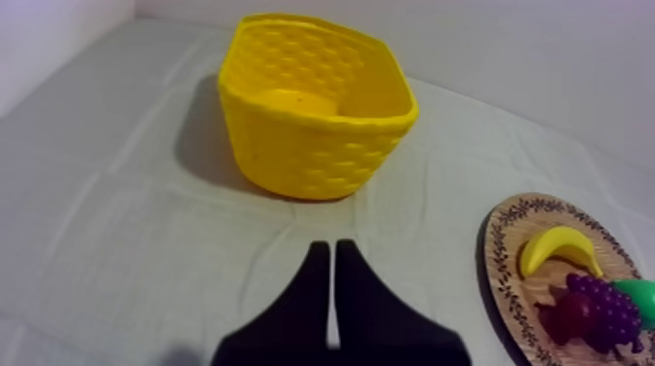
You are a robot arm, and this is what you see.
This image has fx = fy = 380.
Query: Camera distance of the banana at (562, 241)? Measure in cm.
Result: 39.6 cm
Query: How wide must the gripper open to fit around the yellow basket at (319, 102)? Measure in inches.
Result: 6.8 in
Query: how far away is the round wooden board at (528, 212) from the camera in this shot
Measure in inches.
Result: 18.0 in
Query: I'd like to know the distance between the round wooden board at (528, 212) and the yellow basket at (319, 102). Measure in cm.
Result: 32.8 cm
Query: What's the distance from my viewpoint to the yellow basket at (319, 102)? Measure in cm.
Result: 51.8 cm
